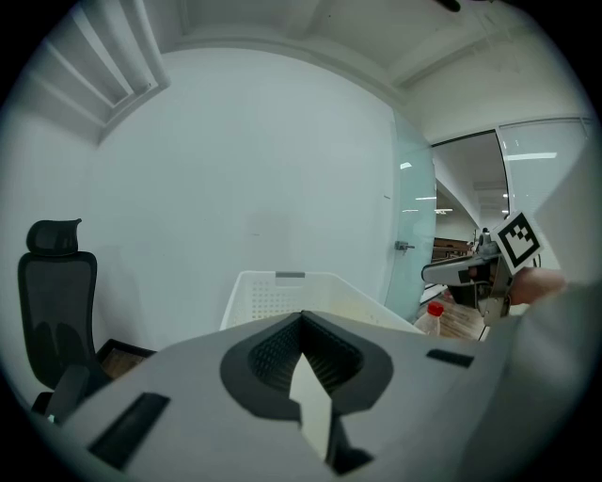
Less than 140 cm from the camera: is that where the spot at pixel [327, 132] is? Yes
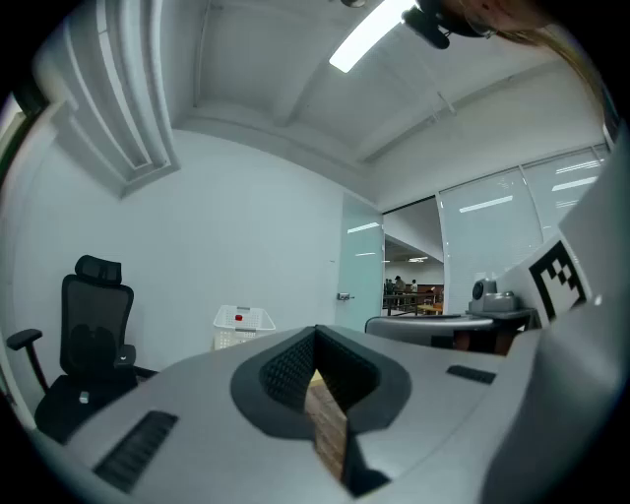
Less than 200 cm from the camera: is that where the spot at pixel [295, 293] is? Yes
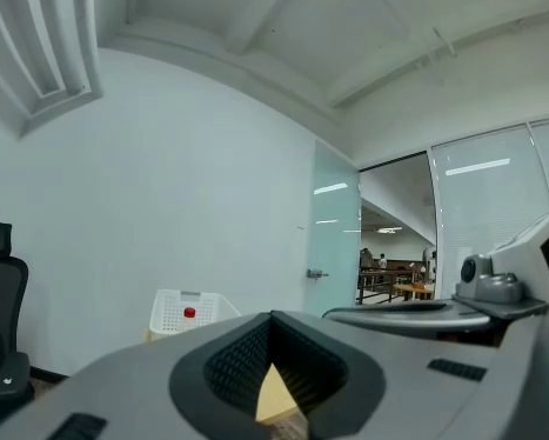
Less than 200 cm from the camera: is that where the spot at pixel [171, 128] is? Yes
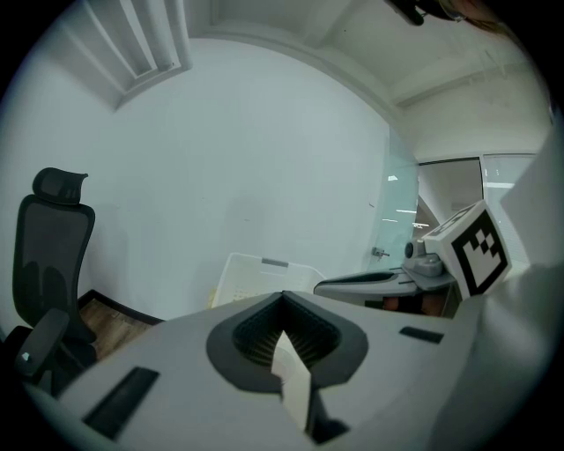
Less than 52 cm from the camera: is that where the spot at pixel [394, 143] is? No
